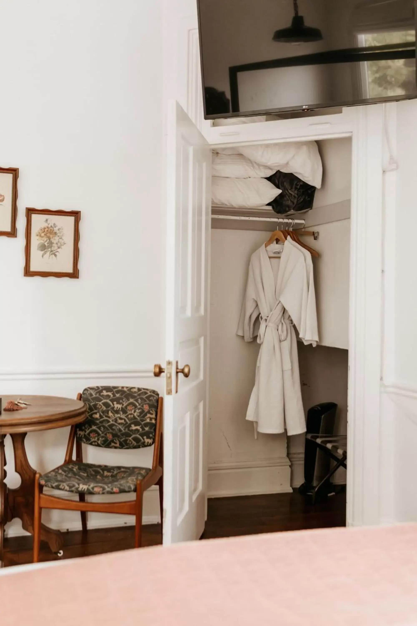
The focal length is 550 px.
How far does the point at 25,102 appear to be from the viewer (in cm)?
313

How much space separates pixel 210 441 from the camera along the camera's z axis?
3791 mm

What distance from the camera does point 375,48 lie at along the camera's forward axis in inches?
97.6

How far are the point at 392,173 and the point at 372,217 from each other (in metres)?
0.24

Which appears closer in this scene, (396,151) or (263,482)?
(396,151)

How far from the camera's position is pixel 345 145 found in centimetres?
338

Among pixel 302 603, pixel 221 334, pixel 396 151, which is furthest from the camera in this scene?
pixel 221 334

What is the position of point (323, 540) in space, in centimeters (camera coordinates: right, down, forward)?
(26, 51, 123)

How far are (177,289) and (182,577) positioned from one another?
1.49 meters

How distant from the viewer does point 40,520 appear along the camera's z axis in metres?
2.60

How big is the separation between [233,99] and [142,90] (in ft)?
2.66

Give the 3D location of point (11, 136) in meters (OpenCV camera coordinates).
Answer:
(-1.11, -0.99, 3.11)

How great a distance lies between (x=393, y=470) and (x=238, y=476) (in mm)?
1335

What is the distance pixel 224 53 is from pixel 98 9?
1045mm

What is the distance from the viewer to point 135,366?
130 inches

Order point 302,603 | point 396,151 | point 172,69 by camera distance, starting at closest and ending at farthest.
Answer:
point 302,603, point 396,151, point 172,69

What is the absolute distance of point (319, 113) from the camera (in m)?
3.25

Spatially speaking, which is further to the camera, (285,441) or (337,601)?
(285,441)

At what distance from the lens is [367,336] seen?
9.14ft

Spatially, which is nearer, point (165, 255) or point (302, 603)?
point (302, 603)

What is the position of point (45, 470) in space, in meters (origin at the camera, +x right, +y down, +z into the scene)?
(-0.94, 0.91, 3.17)

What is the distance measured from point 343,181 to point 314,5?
1127 millimetres

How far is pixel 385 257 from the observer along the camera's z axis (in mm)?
2771
